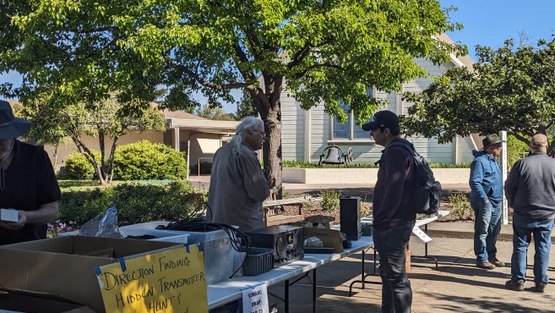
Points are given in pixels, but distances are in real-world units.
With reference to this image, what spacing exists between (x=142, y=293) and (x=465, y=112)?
1494 cm

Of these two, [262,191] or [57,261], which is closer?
[57,261]

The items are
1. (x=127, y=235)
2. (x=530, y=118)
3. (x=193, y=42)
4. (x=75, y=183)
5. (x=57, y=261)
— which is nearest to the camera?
(x=57, y=261)

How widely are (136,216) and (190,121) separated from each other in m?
24.7

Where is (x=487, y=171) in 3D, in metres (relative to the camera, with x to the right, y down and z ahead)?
(2.83, 0.20, 8.64)

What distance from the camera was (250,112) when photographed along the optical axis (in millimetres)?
34351

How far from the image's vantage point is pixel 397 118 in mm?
5127

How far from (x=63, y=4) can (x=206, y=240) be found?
931 cm

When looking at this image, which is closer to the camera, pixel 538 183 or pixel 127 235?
pixel 127 235

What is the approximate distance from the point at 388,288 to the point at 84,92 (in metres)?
9.73

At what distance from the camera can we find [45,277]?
2771 millimetres

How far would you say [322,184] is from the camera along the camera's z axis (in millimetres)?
25681

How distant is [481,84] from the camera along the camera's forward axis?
16.2m

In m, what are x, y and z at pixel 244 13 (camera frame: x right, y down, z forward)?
(-0.61, -2.64, 11.94)

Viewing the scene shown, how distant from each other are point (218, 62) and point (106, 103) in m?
13.2

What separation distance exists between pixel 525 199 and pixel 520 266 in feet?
2.65

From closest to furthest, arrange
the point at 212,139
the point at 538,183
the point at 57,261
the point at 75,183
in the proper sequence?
the point at 57,261 < the point at 538,183 < the point at 75,183 < the point at 212,139

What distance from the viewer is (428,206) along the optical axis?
4905 millimetres

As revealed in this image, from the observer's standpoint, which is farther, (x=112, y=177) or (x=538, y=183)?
(x=112, y=177)

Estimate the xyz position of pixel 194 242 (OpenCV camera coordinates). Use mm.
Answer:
(-495, 513, 3796)

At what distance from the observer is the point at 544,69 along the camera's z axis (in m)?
16.0

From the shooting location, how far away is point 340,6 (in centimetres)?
1234

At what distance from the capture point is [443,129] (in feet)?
56.8
